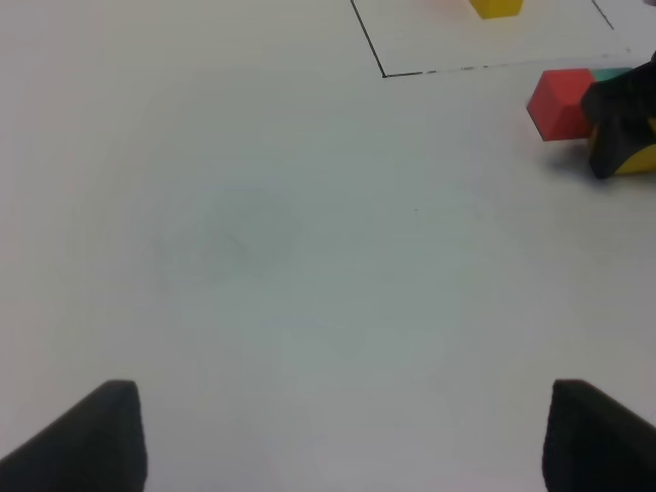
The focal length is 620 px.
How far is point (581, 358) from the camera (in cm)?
37.5
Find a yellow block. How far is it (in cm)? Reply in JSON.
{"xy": [642, 159], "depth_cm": 44.7}
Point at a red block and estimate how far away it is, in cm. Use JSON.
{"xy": [558, 101], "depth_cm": 45.9}
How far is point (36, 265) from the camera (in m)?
0.386
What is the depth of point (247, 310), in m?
0.378
